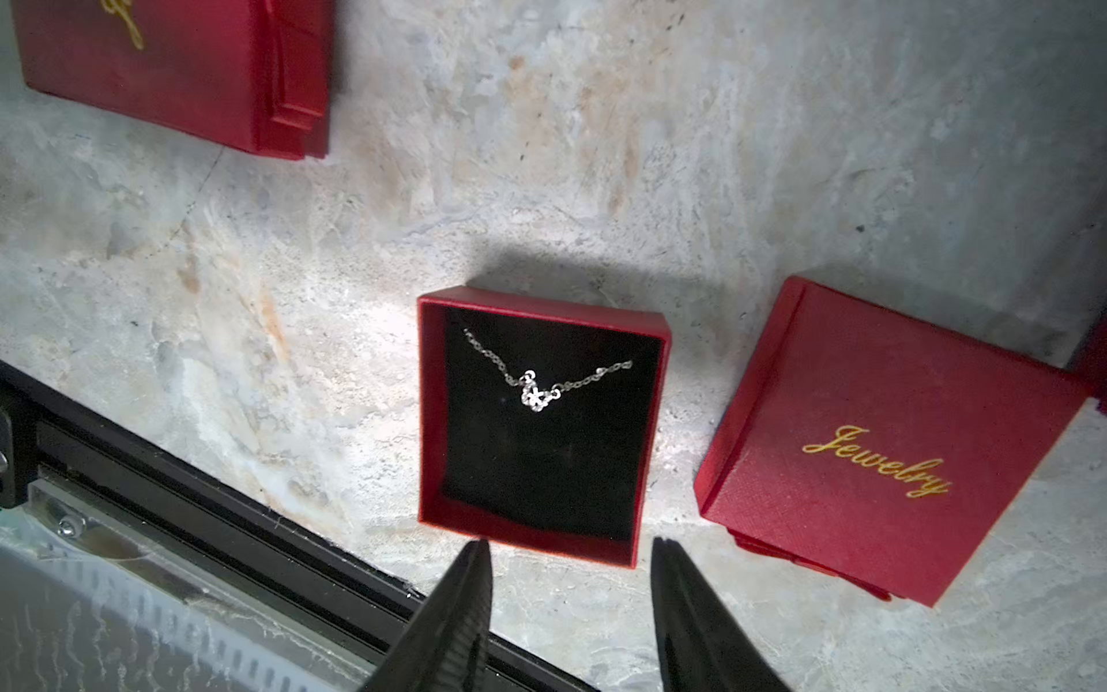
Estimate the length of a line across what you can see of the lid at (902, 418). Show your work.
True size ≈ 8.6 cm
Edge pixels: (844, 579), (936, 326)
Size in pixels = √((936 − 844)² + (579 − 326)²) = 269 px
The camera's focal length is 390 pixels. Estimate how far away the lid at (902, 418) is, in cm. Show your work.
Distance from the camera = focal length × true size / size in pixels = 390 × 8.6 / 269 = 12.5 cm
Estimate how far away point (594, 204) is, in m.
0.139
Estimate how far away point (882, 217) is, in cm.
12.6
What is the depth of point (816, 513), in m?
0.132
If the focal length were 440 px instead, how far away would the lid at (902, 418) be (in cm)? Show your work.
Distance from the camera = focal length × true size / size in pixels = 440 × 8.6 / 269 = 14.1 cm
